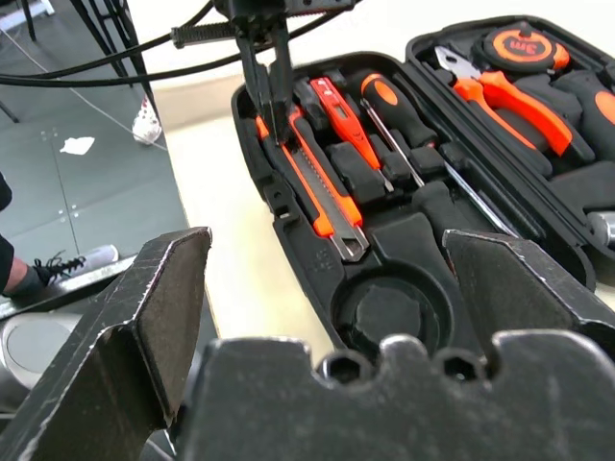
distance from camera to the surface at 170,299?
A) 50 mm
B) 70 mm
B
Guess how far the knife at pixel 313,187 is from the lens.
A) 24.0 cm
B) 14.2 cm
A
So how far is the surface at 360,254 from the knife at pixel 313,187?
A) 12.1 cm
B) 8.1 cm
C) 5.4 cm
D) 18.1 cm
C
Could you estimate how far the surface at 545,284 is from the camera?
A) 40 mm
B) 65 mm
B
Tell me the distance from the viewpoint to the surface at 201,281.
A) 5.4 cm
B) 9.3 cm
B
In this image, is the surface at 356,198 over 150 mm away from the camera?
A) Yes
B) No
A
